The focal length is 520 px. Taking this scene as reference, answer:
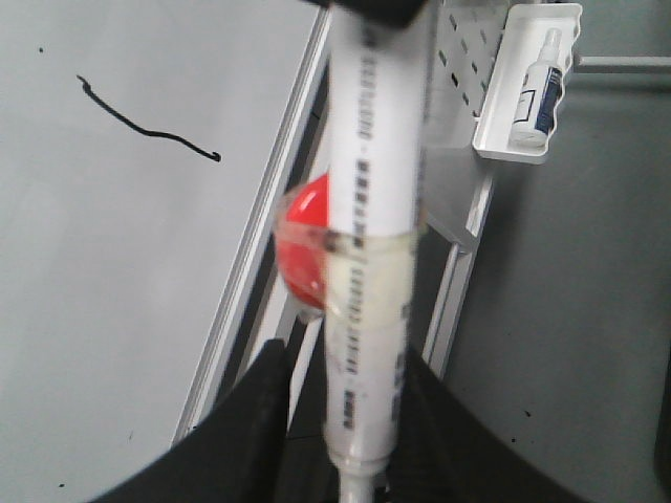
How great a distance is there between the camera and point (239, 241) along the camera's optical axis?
0.305m

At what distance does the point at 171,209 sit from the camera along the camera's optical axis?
259mm

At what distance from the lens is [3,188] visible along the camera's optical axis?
19.4 centimetres

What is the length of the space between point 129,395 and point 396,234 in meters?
0.229

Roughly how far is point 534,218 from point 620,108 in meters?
0.265

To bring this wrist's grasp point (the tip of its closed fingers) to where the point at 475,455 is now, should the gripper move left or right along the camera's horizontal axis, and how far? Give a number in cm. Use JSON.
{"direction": "right", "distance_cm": 2.0}

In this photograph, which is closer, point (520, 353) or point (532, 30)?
point (532, 30)

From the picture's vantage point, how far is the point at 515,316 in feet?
3.266

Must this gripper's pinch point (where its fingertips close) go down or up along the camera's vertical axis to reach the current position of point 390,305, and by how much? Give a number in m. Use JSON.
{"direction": "up", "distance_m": 0.021}

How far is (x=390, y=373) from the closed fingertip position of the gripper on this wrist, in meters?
0.029

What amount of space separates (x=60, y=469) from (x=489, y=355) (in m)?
0.883

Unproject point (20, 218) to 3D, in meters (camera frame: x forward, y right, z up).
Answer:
(0.201, -0.121, 0.005)

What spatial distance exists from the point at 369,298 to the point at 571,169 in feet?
3.450

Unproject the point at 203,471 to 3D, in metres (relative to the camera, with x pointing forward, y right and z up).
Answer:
(0.066, -0.017, -0.030)

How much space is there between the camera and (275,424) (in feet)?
0.313

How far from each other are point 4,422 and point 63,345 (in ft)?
0.117

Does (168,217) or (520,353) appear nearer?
(168,217)

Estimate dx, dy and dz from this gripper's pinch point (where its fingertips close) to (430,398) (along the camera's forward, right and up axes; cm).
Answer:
(-2.8, 1.6, 0.4)

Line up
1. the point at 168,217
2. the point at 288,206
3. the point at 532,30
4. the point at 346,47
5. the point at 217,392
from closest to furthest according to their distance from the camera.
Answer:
the point at 346,47 → the point at 288,206 → the point at 168,217 → the point at 217,392 → the point at 532,30

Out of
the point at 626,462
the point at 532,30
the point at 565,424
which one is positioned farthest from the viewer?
the point at 565,424

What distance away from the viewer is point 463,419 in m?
0.082

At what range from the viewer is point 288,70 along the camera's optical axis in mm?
314

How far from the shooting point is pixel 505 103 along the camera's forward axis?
61.9 cm

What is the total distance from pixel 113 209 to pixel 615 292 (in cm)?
92.6

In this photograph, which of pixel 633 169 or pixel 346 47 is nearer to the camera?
pixel 346 47

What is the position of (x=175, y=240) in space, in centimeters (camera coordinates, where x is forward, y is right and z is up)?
(26.5, -8.2, -0.5)

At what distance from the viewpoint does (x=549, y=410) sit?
930 millimetres
